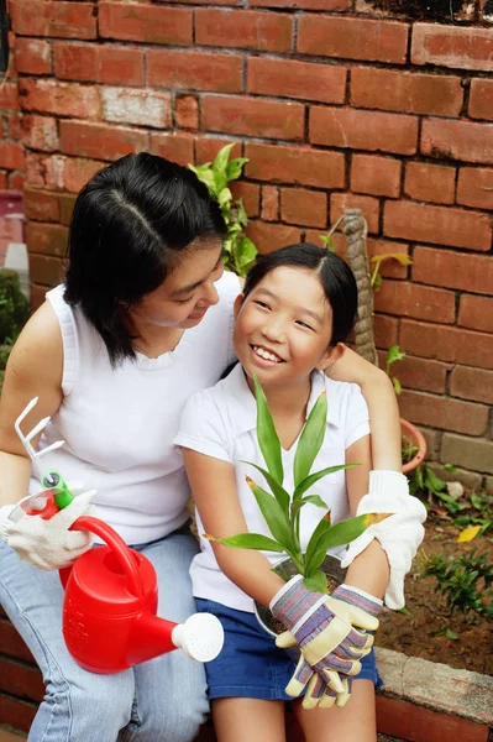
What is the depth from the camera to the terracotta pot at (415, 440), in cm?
272.5
